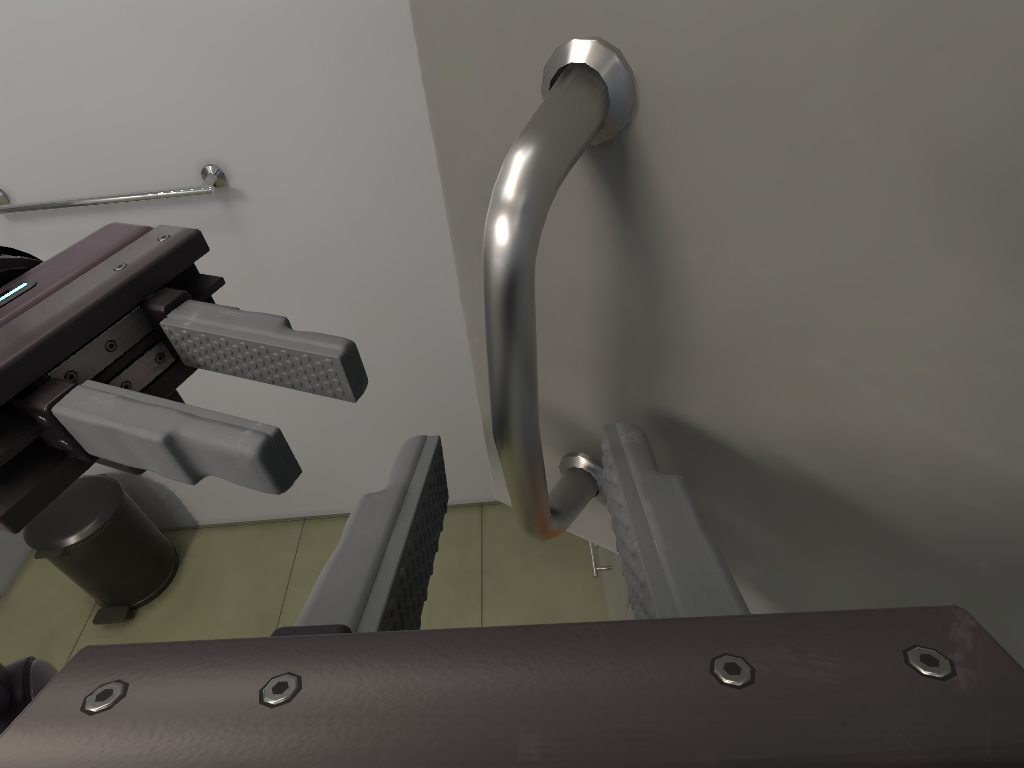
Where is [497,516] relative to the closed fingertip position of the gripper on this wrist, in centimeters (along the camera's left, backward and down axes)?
(5.1, -177.9, 41.2)

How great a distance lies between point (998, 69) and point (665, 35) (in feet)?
0.17

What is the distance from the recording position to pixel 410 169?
1207 millimetres

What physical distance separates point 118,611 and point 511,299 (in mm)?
2131

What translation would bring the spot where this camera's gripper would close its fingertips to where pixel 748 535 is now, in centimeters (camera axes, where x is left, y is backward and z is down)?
(-7.2, -2.5, 2.7)

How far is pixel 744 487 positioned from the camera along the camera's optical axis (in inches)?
6.88

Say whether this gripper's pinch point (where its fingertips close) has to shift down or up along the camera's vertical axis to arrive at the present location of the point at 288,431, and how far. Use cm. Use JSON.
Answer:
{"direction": "down", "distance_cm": 11.6}

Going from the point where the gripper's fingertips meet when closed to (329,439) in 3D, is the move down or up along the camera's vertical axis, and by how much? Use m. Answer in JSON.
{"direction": "down", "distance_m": 0.142}

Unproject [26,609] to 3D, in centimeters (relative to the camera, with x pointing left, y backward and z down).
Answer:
(150.5, -183.9, 69.9)

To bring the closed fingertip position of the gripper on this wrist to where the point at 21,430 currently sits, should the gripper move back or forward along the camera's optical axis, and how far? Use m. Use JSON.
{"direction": "forward", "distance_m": 0.021}

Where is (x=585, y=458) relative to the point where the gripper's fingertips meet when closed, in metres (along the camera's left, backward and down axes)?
(-0.022, -0.041, 0.004)

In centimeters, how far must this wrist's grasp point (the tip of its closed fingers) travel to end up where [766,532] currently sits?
8.1

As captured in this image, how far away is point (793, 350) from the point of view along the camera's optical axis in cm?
13.8

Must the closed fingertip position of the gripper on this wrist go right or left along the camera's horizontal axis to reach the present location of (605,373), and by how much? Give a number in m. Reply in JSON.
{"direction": "right", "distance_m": 0.024}

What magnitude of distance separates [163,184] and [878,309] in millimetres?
1396

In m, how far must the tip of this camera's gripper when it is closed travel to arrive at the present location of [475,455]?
1.68

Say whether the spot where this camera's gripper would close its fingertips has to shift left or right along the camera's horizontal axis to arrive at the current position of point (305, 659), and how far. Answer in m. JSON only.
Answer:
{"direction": "left", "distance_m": 0.028}

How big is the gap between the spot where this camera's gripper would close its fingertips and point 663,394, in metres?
0.04

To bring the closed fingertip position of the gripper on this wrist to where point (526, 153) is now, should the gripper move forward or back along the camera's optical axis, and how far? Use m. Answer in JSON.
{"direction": "back", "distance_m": 0.054}

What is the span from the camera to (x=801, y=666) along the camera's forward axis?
6.4 centimetres
